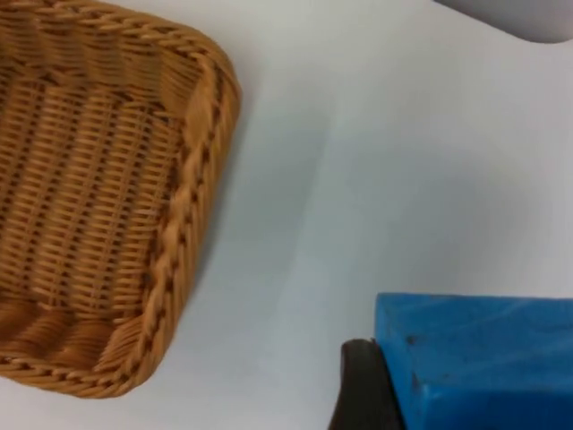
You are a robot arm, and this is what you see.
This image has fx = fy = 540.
Distance of the basket at x=184, y=225 from camera < 0.6 m? Return a boolean.
=> True
please estimate depth for the blue cube at x=479, y=358
Report lengths in metres.
=> 0.091 m.
Find the real distance, not the image one, between the point at x=527, y=109 and the blue cube at x=479, y=358. Report lengths in metres.
=> 0.300 m.
What is the distance between the camera and the point at x=13, y=66? Report lengths in metres.
=> 0.339 m.
